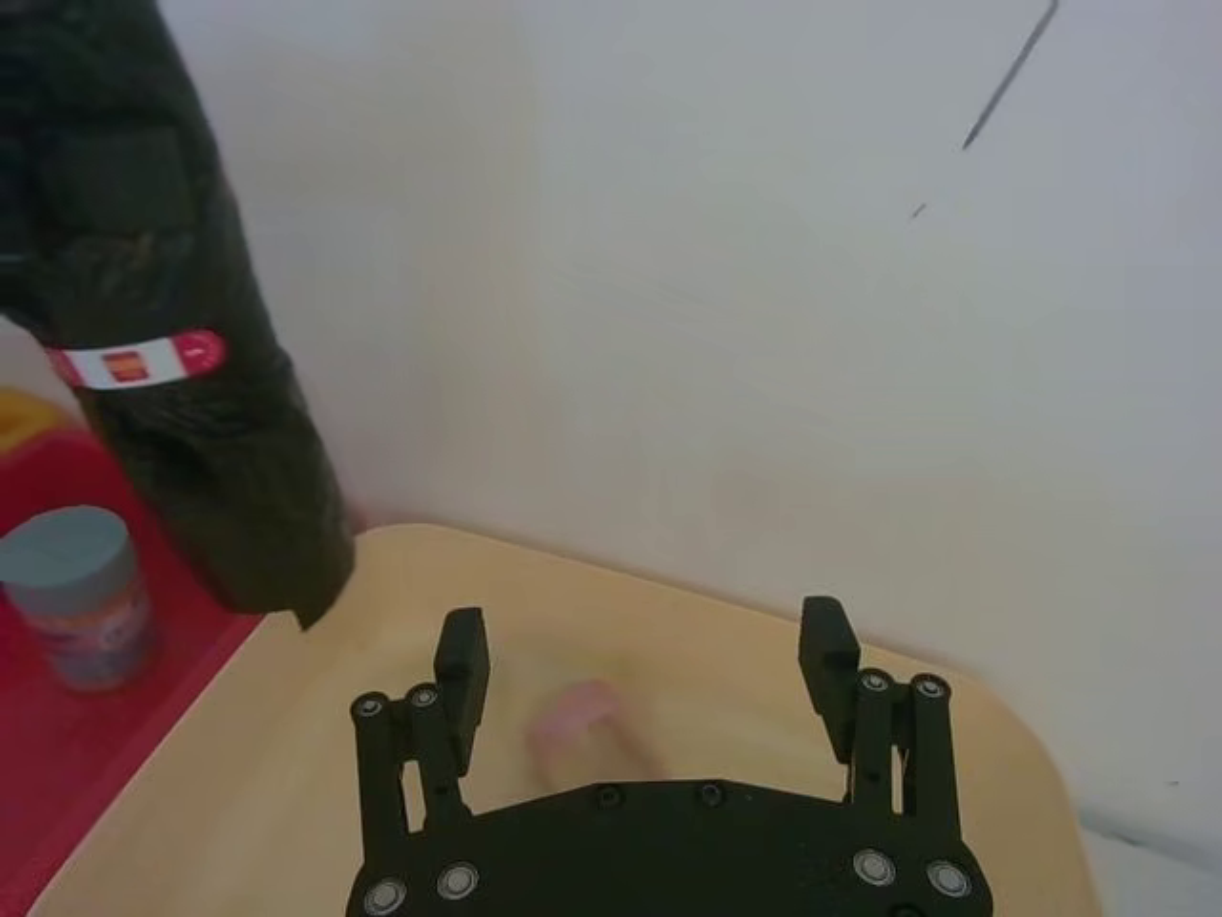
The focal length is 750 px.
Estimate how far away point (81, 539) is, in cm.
32.8
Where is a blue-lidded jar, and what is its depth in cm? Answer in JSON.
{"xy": [69, 572], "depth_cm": 31.7}
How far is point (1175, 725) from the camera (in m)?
0.34
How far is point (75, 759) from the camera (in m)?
0.33
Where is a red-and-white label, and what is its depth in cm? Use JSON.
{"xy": [159, 362], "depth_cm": 15.7}
